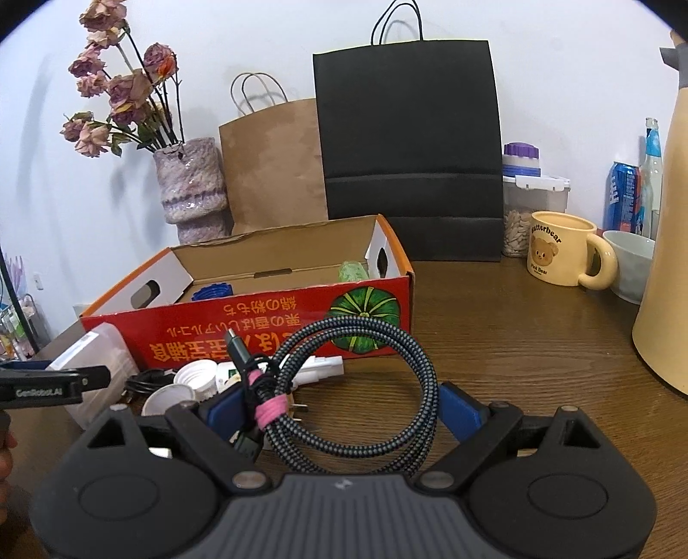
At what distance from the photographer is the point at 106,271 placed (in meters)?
0.826

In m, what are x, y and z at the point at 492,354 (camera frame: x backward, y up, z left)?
(-0.248, -0.038, -0.123)

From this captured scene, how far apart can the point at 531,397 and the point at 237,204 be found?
0.558 metres

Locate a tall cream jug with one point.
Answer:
(667, 258)

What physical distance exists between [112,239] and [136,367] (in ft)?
2.487

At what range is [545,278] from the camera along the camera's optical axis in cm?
34.9

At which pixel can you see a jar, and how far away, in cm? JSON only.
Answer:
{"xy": [527, 207], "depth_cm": 38.6}

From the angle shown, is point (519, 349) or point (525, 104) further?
point (525, 104)

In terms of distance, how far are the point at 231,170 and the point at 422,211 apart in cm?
35.9

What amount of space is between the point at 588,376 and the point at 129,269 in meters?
1.045

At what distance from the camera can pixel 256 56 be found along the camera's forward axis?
1.462ft

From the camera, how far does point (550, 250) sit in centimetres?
33.1

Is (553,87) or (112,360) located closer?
(112,360)

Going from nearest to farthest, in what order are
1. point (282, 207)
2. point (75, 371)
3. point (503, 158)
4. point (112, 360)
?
point (75, 371)
point (112, 360)
point (503, 158)
point (282, 207)

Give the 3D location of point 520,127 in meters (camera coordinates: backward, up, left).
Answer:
(-0.416, 0.311, -0.297)

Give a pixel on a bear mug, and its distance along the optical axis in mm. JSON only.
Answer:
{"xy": [563, 250], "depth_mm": 316}

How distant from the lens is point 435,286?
14.68 inches

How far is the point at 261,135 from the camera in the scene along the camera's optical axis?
0.476 metres

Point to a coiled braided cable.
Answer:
[357, 387]

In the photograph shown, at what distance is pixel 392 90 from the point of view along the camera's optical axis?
1.165 feet

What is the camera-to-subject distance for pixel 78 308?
0.967m

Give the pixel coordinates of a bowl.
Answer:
[628, 262]
